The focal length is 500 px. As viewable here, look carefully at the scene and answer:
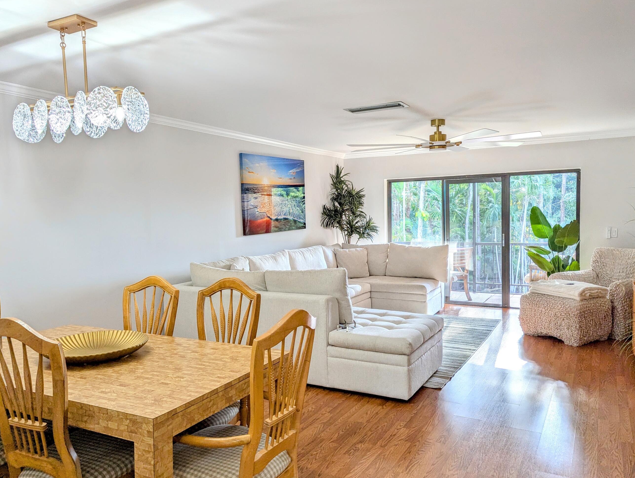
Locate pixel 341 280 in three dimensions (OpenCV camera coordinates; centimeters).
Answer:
(19, 33, 393)

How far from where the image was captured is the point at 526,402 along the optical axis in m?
3.70

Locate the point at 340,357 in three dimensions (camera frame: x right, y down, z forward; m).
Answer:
(0.18, 0.92, 3.89)

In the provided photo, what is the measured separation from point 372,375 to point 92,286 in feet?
7.94

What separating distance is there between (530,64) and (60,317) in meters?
3.93

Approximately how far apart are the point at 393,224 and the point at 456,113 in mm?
3446

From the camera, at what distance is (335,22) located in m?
2.54

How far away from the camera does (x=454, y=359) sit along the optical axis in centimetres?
471

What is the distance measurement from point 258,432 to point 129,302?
1.59m

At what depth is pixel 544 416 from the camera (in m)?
3.44

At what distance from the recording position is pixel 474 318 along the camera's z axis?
6.52 metres

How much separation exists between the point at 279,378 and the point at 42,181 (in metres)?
2.88

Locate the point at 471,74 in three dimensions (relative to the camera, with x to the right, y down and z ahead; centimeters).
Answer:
(110, -118, 359)

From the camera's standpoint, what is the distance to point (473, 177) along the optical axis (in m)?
7.49

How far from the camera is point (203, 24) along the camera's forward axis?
2497mm

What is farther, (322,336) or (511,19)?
(322,336)

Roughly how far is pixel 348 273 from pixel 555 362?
3117mm

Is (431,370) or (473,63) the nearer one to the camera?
(473,63)

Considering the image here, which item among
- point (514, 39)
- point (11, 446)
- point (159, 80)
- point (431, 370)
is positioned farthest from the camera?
point (431, 370)

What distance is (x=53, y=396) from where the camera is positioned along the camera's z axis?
1710mm

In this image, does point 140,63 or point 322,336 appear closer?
point 140,63

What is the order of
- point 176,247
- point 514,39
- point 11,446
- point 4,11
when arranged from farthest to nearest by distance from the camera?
point 176,247
point 514,39
point 4,11
point 11,446

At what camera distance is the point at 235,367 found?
2.20 m
